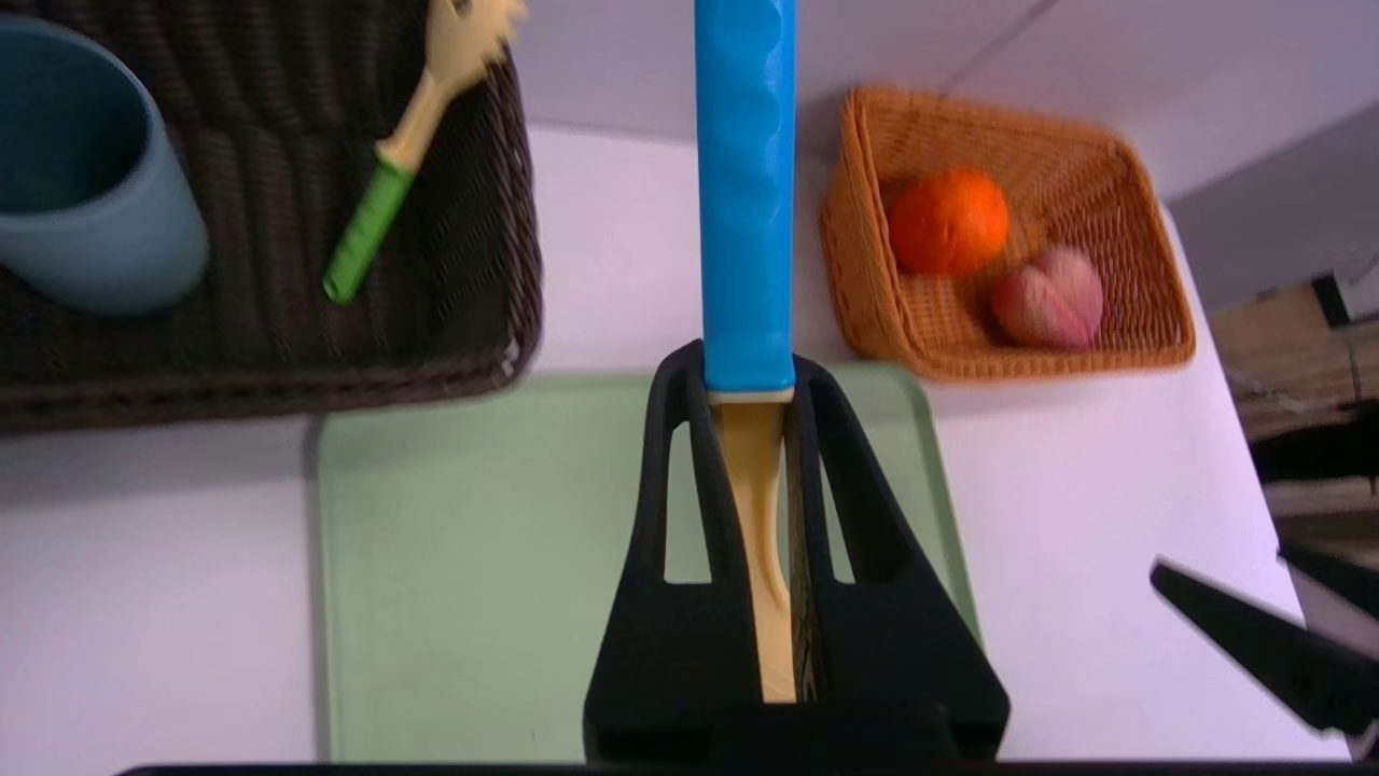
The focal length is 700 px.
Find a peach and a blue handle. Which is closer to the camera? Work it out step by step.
Peach: at (1046, 298), depth ≈ 47.8 cm
Blue handle: at (754, 316), depth ≈ 10.5 cm
Depths: 10.5 < 47.8
Answer: blue handle
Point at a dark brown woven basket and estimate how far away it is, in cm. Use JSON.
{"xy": [280, 77], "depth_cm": 33.1}
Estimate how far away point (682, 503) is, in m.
0.406
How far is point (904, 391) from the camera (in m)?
0.499
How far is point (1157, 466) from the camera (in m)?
0.600
